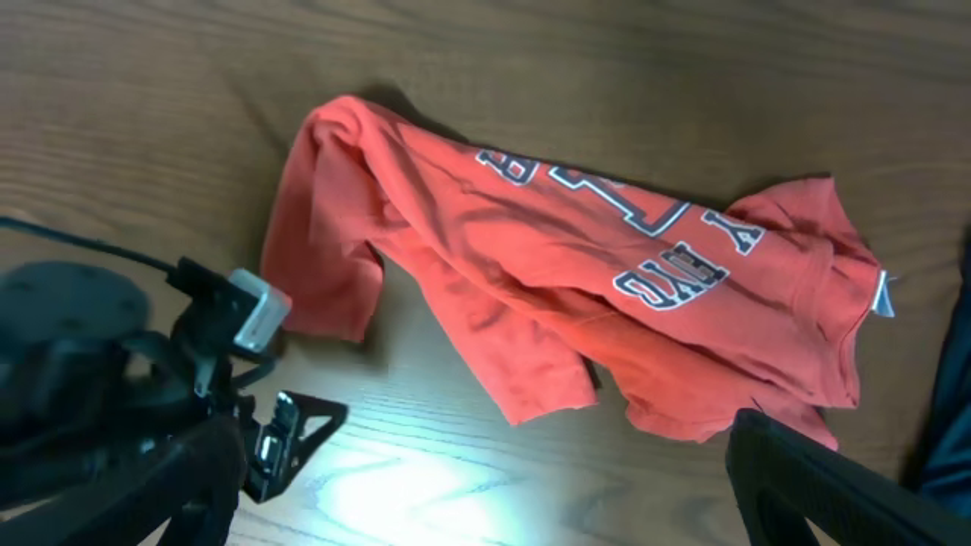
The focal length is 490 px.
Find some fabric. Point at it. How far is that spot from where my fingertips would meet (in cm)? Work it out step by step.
Where the fingertips would meet: pixel (479, 451), depth ≈ 9.5 cm
Fabric: pixel (568, 266), depth ≈ 38.0 cm
Ahead = object depth - fingertip depth = 38.0 - 9.5 = 28.5 cm
Right of the fingertips ≈ 6.7 cm
Down from the fingertips ≈ -3.8 cm
Distance = sqrt(ahead^2 + right^2 + down^2) = sqrt(28.5^2 + 6.7^2 + (-3.8)^2) = 29.5 cm
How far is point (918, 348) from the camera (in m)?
0.411
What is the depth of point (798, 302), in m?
0.380
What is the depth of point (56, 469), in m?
0.232
